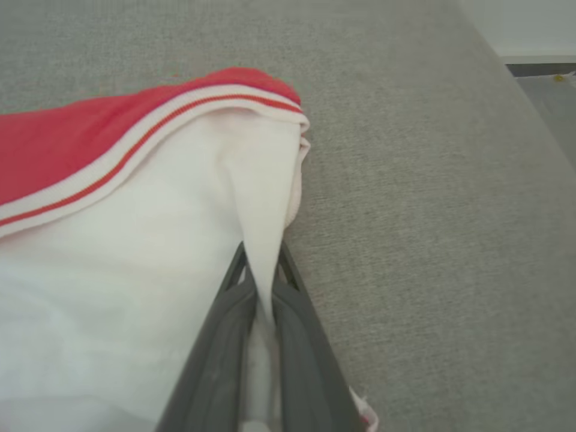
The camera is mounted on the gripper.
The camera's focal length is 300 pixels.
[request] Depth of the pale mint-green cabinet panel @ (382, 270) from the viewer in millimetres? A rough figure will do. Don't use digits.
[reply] Not visible
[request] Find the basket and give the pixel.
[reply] Not found
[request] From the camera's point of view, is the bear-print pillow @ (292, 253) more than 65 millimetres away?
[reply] Not in view
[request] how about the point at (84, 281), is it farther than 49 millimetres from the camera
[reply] Yes
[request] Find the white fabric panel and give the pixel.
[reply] (99, 269)
